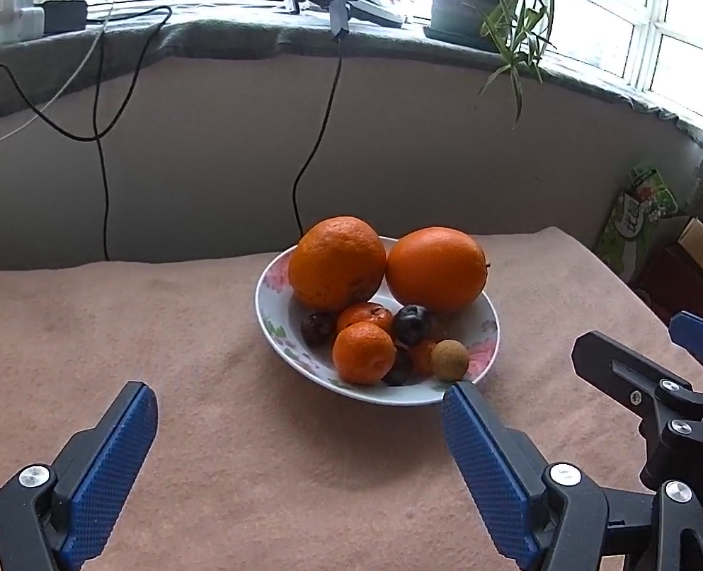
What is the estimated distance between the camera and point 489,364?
0.908 feet

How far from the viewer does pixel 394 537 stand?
202 mm

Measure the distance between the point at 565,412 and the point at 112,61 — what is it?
1.696 feet

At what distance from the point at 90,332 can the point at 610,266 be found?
37.11 inches

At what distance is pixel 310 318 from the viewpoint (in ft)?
0.978

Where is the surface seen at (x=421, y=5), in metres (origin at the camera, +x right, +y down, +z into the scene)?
(0.232, -0.823, 1.090)

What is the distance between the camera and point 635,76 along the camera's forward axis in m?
1.584

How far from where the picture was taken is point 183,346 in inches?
11.29

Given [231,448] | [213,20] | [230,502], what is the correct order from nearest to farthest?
[230,502], [231,448], [213,20]

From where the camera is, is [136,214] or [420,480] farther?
[136,214]

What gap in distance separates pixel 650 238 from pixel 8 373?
1003 millimetres

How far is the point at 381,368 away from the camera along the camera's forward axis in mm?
255

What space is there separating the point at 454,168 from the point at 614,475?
46.2cm

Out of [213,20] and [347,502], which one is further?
[213,20]

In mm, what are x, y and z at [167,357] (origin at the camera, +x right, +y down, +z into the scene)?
(-124, 50, 276)

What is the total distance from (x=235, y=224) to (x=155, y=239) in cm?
10.0

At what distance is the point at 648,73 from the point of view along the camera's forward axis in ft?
5.073

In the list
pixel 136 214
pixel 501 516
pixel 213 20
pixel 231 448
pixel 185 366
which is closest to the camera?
pixel 501 516

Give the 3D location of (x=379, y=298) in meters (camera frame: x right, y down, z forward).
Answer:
(0.023, 0.010, 0.357)

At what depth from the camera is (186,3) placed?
0.931 metres

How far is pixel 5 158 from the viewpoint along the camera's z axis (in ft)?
1.168

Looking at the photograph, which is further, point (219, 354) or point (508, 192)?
point (508, 192)

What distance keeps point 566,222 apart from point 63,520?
0.878 m
